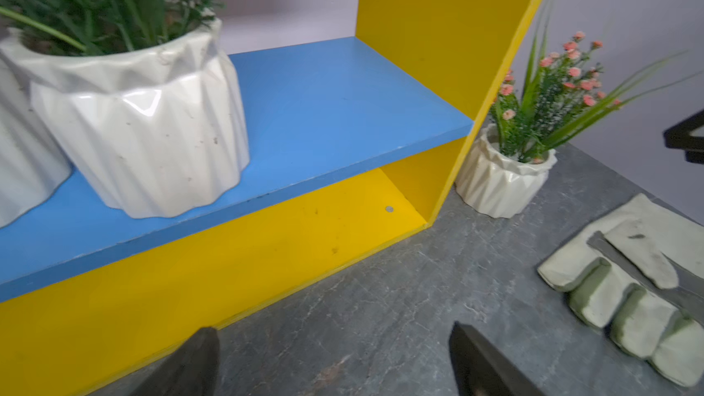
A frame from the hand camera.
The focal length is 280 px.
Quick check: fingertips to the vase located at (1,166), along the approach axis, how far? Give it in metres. approx. 0.065 metres
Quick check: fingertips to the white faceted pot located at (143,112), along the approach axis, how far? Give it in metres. approx. 0.056 metres
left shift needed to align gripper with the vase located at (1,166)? yes
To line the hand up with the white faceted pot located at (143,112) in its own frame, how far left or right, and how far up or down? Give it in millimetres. 79 millimetres left, 61 millimetres up
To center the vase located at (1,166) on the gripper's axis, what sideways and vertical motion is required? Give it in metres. 0.163 metres left, 0.034 metres up
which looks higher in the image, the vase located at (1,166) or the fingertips the vase located at (1,166)
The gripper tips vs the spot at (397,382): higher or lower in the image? higher
